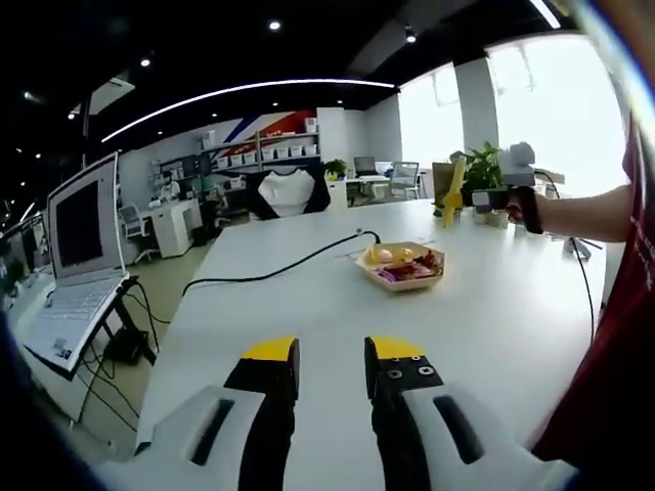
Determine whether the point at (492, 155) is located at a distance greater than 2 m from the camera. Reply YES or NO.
NO.
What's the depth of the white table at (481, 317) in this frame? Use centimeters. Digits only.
29.8
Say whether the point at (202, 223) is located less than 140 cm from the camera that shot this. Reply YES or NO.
NO.
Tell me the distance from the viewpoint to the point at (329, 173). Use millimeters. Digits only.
3227
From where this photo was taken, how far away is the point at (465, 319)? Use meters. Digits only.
0.305
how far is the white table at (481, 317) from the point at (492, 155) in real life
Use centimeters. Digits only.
81.9
